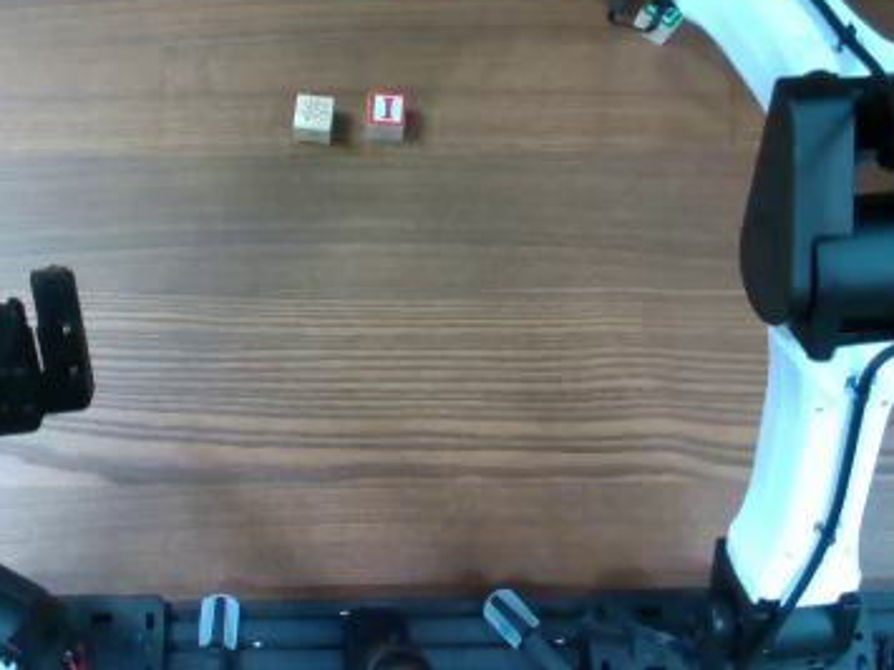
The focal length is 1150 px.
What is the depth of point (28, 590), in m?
0.710
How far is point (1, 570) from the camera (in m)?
0.719
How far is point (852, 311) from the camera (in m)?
0.551
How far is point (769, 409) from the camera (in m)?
0.636
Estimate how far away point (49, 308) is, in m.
0.537
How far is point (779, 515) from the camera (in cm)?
63.8
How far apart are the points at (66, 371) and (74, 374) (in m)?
0.004
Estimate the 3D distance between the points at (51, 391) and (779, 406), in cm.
38.2
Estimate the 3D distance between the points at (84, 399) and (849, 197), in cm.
37.1
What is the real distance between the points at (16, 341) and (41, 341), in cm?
2.4
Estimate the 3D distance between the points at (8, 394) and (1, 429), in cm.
1.9
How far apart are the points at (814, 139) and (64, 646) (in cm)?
52.7
